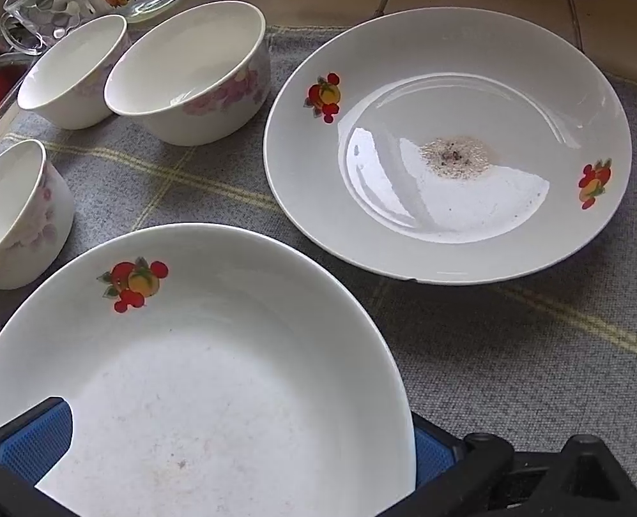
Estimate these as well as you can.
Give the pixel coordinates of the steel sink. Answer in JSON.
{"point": null}
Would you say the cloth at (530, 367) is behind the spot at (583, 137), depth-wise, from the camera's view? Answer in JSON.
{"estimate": false}
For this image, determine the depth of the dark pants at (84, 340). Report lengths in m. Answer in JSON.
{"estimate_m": null}
